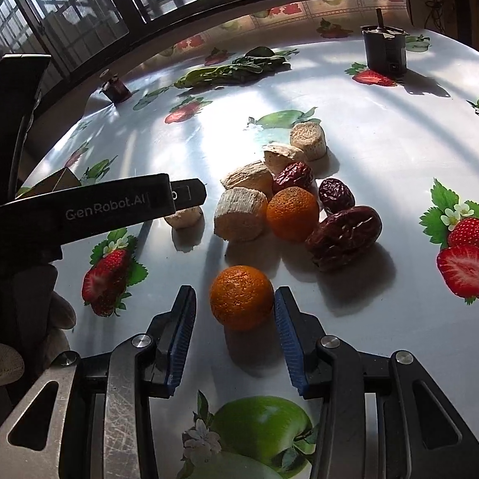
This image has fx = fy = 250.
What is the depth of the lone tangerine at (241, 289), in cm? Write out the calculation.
Physical size ≈ 3.3 cm
Endpoints: (241, 265), (241, 331)
Size in the image = 331 - 265 = 66 px
Depth = focal length · physical size / size in the image = 250 · 3.3 / 66 = 12.5 cm
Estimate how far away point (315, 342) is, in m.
0.078
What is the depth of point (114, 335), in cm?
15.1
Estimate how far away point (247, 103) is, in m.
0.280
